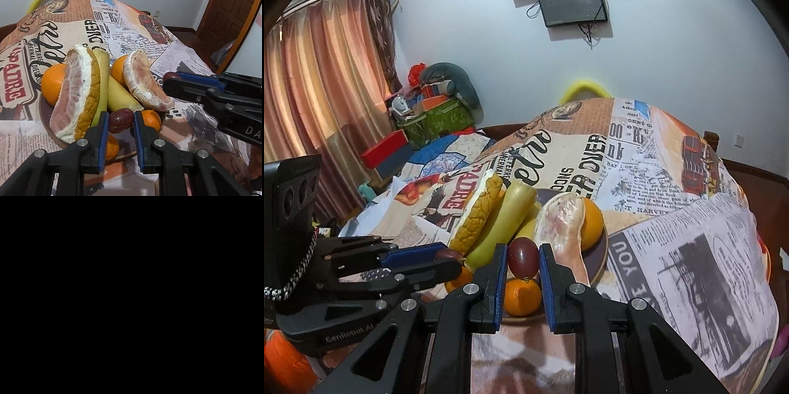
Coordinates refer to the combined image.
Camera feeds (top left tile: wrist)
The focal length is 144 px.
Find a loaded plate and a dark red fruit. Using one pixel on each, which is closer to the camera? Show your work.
Loaded plate: pixel (57, 140), depth ≈ 14.9 cm
Dark red fruit: pixel (119, 120), depth ≈ 11.2 cm
Depths: 11.2 < 14.9
Closer to the camera: dark red fruit
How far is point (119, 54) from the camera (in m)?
0.340
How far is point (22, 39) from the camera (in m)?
0.345
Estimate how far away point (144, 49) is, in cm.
37.4
